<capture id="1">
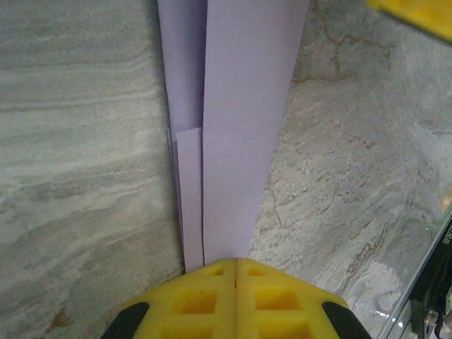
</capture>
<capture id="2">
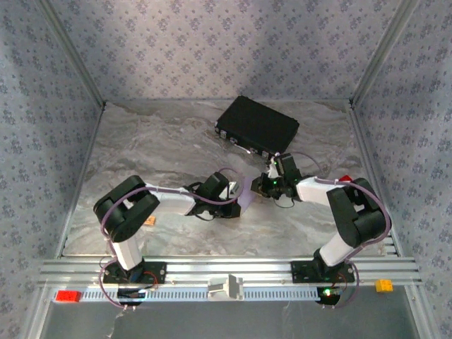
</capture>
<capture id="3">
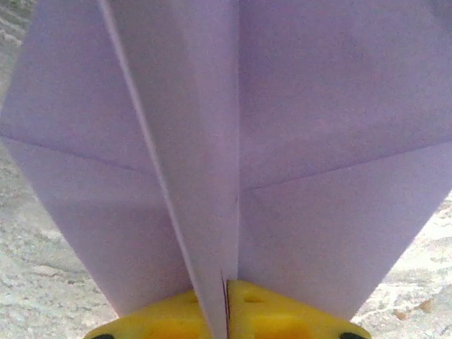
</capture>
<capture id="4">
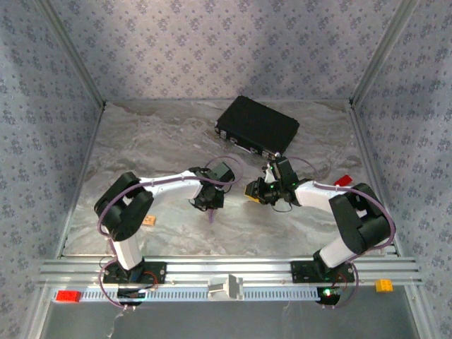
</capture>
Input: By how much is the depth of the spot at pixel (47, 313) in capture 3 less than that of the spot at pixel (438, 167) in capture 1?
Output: 14.7 cm
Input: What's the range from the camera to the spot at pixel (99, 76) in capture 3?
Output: approx. 7.6 cm
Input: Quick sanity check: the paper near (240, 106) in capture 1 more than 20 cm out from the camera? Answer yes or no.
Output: no
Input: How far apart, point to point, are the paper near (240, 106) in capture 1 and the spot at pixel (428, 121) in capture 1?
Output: approx. 19.0 cm
